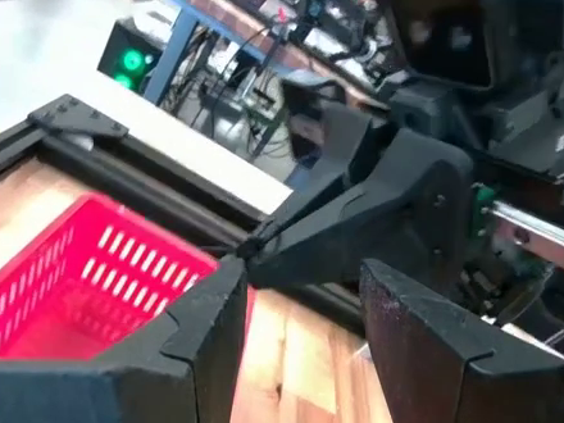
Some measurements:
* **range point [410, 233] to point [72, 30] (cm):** 282.7
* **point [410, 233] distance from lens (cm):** 15.9
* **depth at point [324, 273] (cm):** 15.4
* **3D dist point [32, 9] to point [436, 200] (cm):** 288.0
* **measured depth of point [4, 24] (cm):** 204.2
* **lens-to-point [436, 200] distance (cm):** 14.4
